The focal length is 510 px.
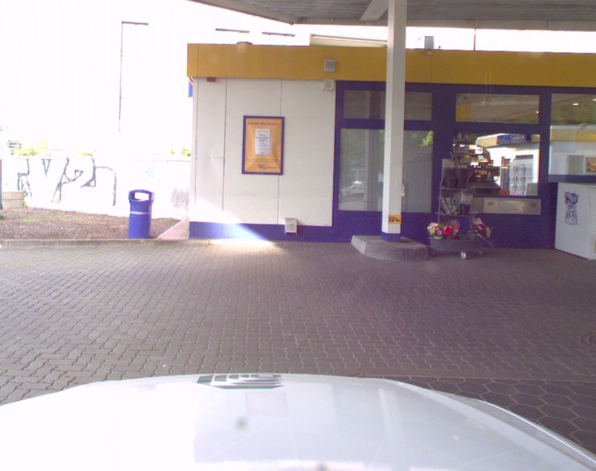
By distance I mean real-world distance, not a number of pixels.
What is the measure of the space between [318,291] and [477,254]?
12.3ft

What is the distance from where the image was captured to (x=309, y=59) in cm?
905

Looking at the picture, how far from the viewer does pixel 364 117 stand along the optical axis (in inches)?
372

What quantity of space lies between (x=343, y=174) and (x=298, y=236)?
4.58 feet

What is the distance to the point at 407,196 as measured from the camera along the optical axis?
9678mm

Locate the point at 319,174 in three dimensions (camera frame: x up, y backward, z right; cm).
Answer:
(111, -941, 34)

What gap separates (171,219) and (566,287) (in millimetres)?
9826

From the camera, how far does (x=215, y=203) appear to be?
9.29 m

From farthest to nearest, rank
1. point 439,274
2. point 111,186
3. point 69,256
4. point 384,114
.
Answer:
point 111,186, point 384,114, point 69,256, point 439,274

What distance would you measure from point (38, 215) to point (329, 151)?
9.53 metres

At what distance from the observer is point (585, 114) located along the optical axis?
1344 centimetres

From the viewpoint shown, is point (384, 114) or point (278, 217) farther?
point (278, 217)

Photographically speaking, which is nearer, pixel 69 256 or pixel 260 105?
pixel 69 256

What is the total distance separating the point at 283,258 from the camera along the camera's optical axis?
807 cm

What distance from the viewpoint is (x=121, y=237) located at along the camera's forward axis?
9622 millimetres

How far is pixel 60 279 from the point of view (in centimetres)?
661

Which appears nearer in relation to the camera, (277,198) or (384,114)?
(384,114)

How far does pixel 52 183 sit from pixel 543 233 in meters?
14.6

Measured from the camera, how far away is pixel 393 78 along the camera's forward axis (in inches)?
331

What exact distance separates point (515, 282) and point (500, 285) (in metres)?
0.31

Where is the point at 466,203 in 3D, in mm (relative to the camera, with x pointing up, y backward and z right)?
(586, -9304, 2831)

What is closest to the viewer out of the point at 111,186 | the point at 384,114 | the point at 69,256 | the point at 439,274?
the point at 439,274

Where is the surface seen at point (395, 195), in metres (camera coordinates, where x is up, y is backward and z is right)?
(0.66, -8.62, 1.54)
